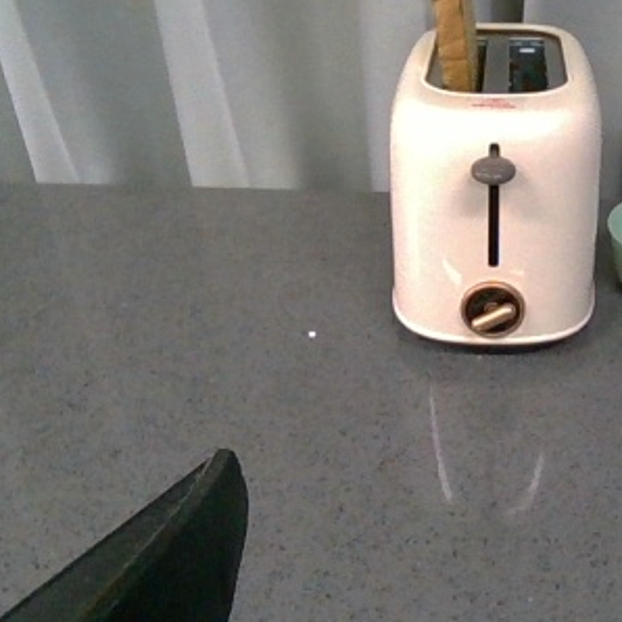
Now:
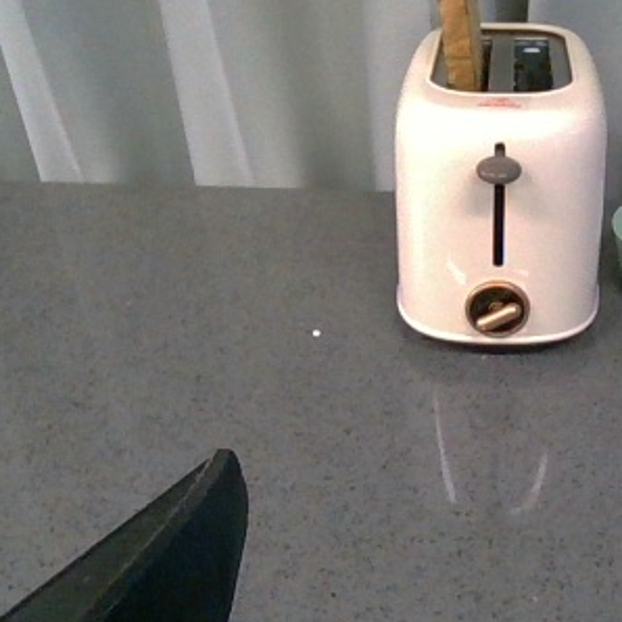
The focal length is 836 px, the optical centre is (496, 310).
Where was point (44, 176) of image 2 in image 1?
[40, 177]
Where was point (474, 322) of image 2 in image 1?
[470, 323]
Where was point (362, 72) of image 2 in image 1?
[357, 72]
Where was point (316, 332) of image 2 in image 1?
[312, 333]
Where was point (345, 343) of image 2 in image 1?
[341, 344]
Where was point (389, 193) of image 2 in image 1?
[384, 194]
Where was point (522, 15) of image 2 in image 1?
[518, 16]
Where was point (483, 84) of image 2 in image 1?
[477, 85]
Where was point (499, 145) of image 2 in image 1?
[494, 145]
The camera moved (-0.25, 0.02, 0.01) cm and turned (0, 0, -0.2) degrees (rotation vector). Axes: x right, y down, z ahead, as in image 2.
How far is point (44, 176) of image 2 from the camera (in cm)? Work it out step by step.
In image 1: (40, 177)
Lens distortion: small
Corrected for the turn = (40, 177) rotated by (0, 0, 0.2) degrees = (40, 175)
Shift in x = 40 - 44 = -4 px, too small to triangulate
Depth ≈ 78.5 cm
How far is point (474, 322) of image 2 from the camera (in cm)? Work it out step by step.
In image 1: (470, 323)
Lens distortion: small
Corrected for the turn = (470, 323) rotated by (0, 0, 0.2) degrees = (470, 323)
Shift in x = 470 - 474 = -4 px, too small to triangulate
Depth ≈ 51.2 cm
